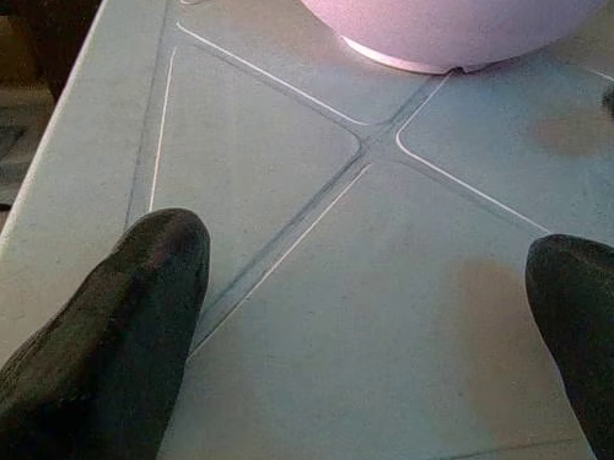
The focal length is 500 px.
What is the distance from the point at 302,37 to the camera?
0.189 metres

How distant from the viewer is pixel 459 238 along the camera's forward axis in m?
0.120

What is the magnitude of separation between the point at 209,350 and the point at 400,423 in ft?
0.123

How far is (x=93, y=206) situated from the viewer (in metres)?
0.120

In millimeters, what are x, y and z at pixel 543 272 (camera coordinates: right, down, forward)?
(45, 8, 93)

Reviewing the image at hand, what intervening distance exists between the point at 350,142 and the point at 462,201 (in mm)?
37

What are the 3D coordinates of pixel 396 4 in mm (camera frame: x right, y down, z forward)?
(26, -66, 141)

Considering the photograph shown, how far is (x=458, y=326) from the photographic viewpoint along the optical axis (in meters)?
0.102

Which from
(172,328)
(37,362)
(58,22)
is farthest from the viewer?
(58,22)

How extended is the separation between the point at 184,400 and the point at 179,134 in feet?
0.259

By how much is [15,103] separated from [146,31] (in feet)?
2.826

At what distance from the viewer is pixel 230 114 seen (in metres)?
0.150

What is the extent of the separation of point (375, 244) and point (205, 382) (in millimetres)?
49

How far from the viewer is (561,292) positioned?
8.6cm

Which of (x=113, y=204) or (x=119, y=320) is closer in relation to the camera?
(x=119, y=320)

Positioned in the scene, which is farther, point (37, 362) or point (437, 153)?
point (437, 153)

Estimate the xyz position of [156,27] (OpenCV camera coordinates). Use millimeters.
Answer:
(-56, -76, 187)

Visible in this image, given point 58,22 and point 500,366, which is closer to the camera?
point 500,366

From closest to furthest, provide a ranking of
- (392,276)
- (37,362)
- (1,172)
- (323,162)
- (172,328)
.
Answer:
(37,362)
(172,328)
(392,276)
(323,162)
(1,172)

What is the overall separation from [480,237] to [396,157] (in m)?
0.035

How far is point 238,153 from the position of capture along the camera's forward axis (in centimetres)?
13.7

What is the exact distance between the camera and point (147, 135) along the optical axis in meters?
0.140

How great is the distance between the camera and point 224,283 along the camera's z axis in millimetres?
107
